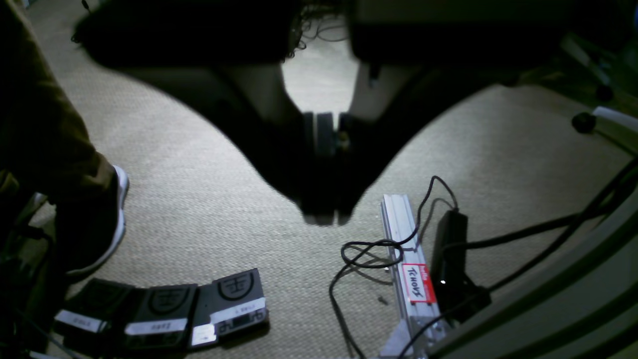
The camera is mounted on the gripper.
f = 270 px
Is it the spot at (214, 205) or the spot at (592, 106) that's farther from the camera? Tell me briefly.
It would be the spot at (592, 106).
Is it the spot at (259, 230) or the spot at (177, 146) that's farther from the camera? Tell me briefly.
It would be the spot at (177, 146).
Is it the spot at (172, 267) or the spot at (193, 161) that's farther from the camera? Tell me briefly.
It would be the spot at (193, 161).
What is the distance between the camera and the spot at (334, 75), in cm? Tell me briefly.
112.9 centimetres.
